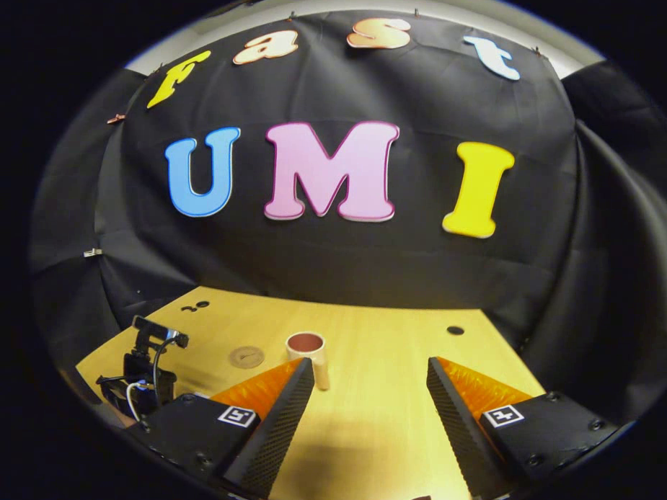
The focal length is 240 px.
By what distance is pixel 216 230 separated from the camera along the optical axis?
2.319 feet

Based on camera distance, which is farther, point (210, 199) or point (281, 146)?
point (210, 199)

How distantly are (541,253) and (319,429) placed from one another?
0.78 m

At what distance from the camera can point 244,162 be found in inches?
23.63

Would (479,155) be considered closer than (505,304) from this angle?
Yes

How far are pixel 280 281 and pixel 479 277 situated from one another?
63.3 centimetres

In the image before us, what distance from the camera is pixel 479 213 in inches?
20.49

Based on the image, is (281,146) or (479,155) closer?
(479,155)

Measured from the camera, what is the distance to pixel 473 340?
478 mm

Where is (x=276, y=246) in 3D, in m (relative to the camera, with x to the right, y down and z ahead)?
(-0.174, -0.012, 0.688)

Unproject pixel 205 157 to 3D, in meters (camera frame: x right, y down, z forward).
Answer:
(-0.422, -0.331, 0.599)

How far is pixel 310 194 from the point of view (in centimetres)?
60.0

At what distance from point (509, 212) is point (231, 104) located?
90.7 centimetres

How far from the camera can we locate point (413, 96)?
1.493 feet

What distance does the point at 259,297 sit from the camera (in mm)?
831

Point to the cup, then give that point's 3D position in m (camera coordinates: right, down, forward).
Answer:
(306, 346), at (-0.061, 0.222, 0.437)

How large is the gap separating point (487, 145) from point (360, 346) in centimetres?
68.4

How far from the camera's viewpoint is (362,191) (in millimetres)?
572
